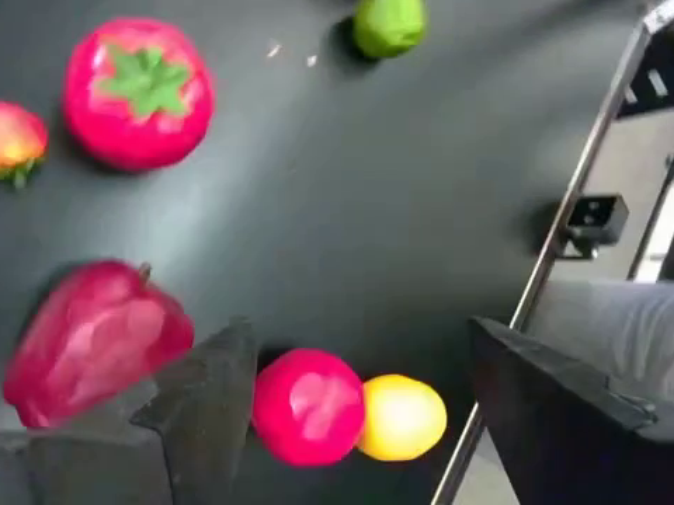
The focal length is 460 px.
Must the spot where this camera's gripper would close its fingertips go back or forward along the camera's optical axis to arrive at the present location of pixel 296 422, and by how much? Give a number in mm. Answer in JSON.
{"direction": "forward", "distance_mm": 138}

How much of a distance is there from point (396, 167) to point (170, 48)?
196 mm

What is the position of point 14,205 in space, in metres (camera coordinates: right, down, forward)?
(-0.162, -0.024, 0.221)

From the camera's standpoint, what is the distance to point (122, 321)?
199mm

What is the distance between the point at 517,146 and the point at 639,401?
0.405m

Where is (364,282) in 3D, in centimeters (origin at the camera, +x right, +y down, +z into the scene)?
(2.0, 2.3, 34.1)

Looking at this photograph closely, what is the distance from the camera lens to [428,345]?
0.380m

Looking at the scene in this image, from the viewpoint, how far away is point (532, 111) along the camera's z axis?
444mm

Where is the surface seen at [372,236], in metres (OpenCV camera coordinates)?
(0.027, -0.012, 0.344)

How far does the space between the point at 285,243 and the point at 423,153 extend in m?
0.142

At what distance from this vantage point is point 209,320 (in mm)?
278

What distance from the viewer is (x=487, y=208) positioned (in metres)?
0.413

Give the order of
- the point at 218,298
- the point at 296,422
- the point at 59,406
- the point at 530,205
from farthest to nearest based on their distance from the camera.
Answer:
1. the point at 530,205
2. the point at 218,298
3. the point at 296,422
4. the point at 59,406

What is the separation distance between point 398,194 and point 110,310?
228mm

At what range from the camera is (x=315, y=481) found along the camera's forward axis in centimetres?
32.4

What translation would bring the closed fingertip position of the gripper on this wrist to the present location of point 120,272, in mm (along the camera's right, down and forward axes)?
(-110, -10, 103)

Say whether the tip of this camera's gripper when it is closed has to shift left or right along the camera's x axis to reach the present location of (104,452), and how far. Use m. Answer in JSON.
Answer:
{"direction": "left", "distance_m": 0.030}

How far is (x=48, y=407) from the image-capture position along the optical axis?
18.3 cm

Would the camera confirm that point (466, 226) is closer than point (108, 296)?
No

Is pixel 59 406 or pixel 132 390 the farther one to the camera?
pixel 59 406

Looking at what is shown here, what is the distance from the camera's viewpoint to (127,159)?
207 mm

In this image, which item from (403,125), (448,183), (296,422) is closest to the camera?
(296,422)

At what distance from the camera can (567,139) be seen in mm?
477

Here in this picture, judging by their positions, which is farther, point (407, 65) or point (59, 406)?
point (407, 65)

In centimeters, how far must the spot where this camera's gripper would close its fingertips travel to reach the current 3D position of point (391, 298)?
24.9

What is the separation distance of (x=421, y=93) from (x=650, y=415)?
1.113ft

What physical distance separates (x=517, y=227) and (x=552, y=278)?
0.246 ft
